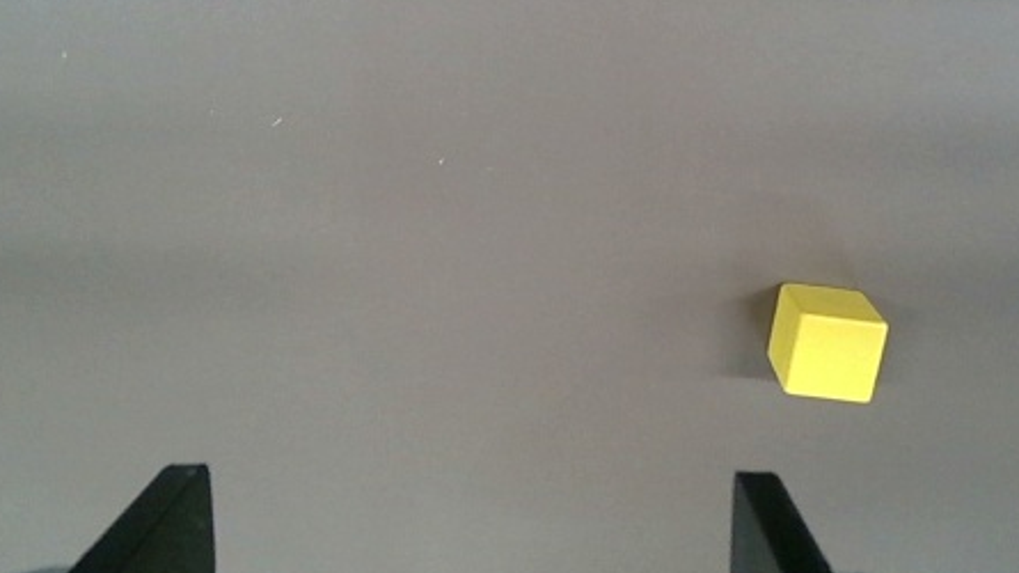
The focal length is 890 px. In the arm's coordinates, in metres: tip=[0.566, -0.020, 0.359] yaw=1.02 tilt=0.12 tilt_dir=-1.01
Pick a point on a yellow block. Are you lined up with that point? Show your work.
Yellow block: pixel (825, 349)
Spot straight below the gripper: (546, 136)
Offset right in the image ~ 0.155 m
Offset up in the image ~ -0.113 m
Image right, in the arm's axes = (cos(yaw), sin(yaw)) = (cos(1.02), sin(1.02)) = (0.523, 0.852)
Image up, in the arm's axes = (-sin(yaw), cos(yaw)) = (-0.852, 0.523)
Move = offset right * image right + offset up * image up = 0.155 * (0.523, 0.852) + (-0.113) * (-0.852, 0.523) = (0.177, 0.073) m
Goal = tip + move = (0.566, -0.020) + (0.177, 0.073) = (0.743, 0.053) m
Length of the move = sqrt(0.177**2 + 0.073**2) = 0.191 m
Lined up (within 0.02 m)? 0.191 >= 0.02, so no
